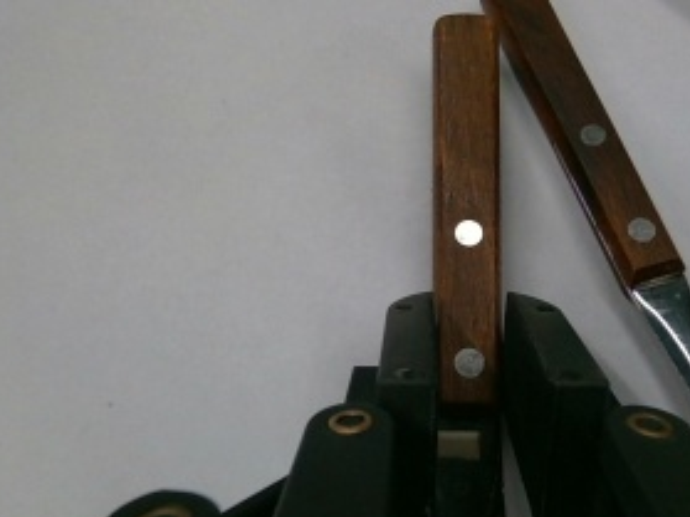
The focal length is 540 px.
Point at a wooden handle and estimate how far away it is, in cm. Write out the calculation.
Location: (540, 55)
Opposite edges: (554, 150), (609, 122)
Span in pixels = sqrt((609 - 554)^2 + (150 - 122)^2) = 62 px
Actual span ≈ 1.4 cm
Depth = focal length * actual span / span in pixels = 540 * 1.4 / 62 = 12.2 cm
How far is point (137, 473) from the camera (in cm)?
11.1
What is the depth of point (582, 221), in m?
0.127
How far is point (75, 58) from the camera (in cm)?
16.1
